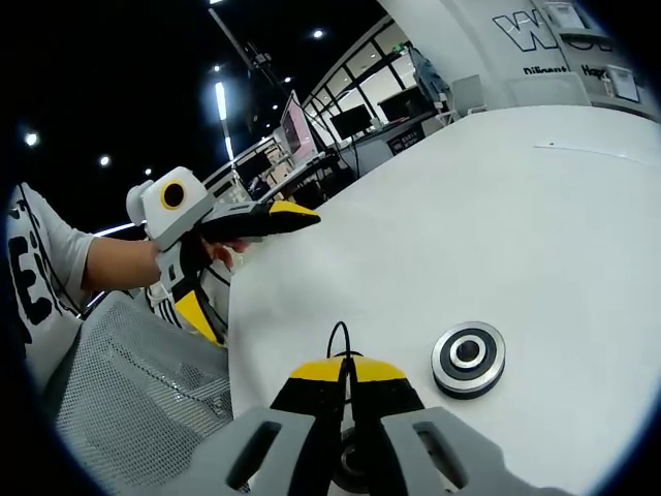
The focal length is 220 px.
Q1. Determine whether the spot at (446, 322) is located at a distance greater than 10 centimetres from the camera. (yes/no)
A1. yes

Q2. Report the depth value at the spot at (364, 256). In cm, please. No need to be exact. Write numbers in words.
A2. twenty-six centimetres

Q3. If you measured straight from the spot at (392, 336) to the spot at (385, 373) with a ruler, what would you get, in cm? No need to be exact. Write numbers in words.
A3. seven centimetres

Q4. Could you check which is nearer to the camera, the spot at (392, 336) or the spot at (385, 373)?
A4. the spot at (385, 373)

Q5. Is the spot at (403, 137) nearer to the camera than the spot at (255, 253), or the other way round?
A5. the spot at (255, 253)

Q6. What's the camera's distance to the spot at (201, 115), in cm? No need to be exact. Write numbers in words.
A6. two hundred fifty-three centimetres

